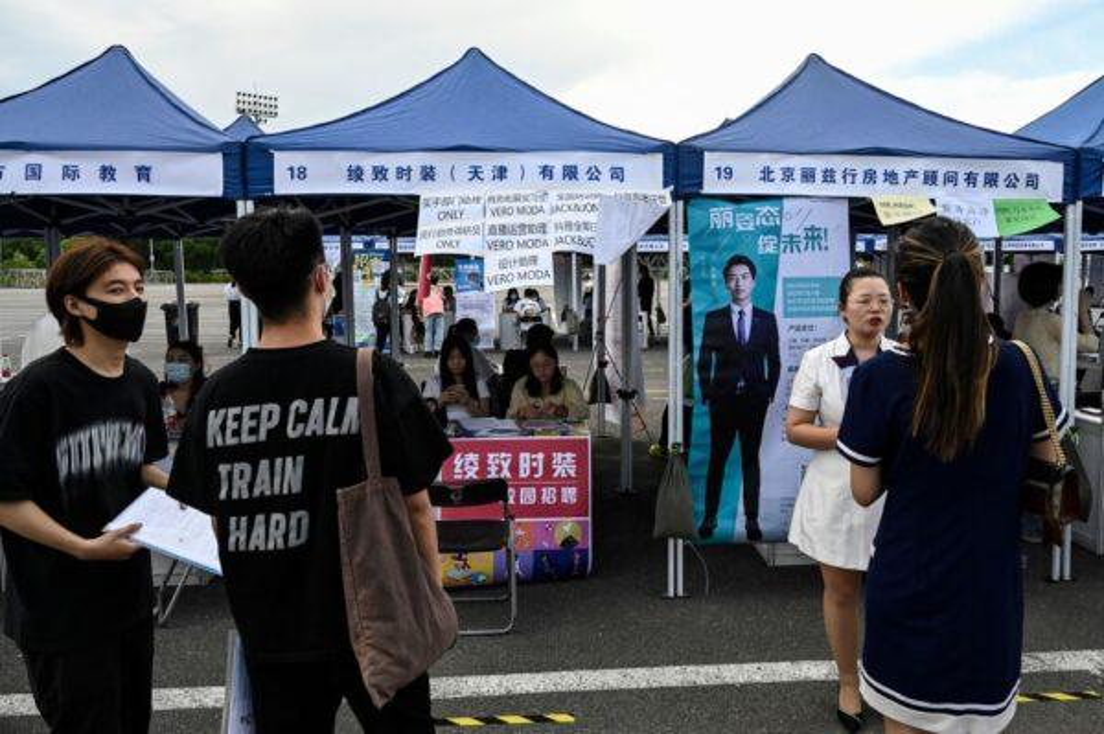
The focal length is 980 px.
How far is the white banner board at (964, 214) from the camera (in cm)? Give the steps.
Edge pixels: (936, 213), (995, 216)
Physical size: about 32.8 cm
Size in the image = sqrt((995 - 936)^2 + (216 - 213)^2) = 59 px
Depth = focal length * physical size / size in the image = 980 * 32.8 / 59 = 544.8 cm
